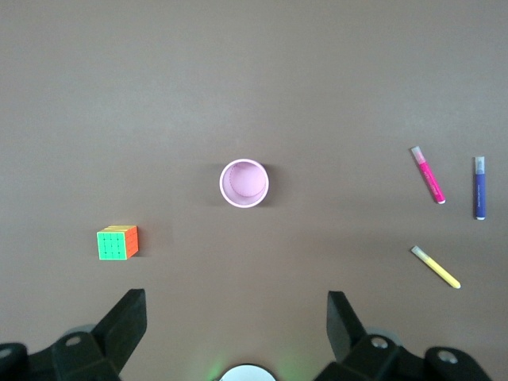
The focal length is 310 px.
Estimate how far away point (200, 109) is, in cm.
64.6
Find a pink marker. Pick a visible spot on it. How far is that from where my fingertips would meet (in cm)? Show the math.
Where the fingertips would meet: at (236, 310), depth ≈ 16.4 cm
Pink marker: at (425, 170), depth ≈ 63.2 cm
Forward = object depth - fingertip depth = 63.2 - 16.4 = 46.8 cm
Right of the fingertips ≈ 36.1 cm
Down from the fingertips ≈ -11.1 cm
Straight-line distance = sqrt(forward^2 + right^2 + down^2) = sqrt(46.8^2 + 36.1^2 + (-11.1)^2) = 60.1 cm
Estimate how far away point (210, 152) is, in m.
0.657
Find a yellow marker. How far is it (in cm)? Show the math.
Pixel: (417, 250)
Opposite edges: (412, 247), (459, 287)
Apparent size = sqrt((459 - 412)^2 + (287 - 247)^2) = 62 px
Physical size ≈ 13.6 cm
Depth = focal length * physical size / apparent size = 310 * 13.6 / 62 = 68.0 cm
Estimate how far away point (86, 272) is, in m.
0.710
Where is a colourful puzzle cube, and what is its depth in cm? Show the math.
Pixel: (117, 240)
Opposite edges: (98, 242), (137, 242)
Apparent size = 137 - 98 = 39 px
Physical size ≈ 7.8 cm
Depth = focal length * physical size / apparent size = 310 * 7.8 / 39 = 62.0 cm
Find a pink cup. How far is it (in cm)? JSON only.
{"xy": [244, 178], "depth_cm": 65.5}
